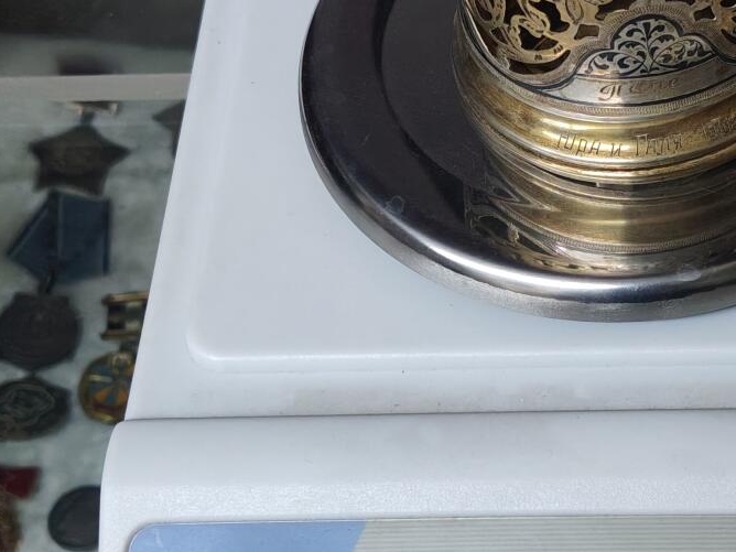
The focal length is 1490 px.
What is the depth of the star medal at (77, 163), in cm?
70.1
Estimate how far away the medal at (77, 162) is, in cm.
70.1
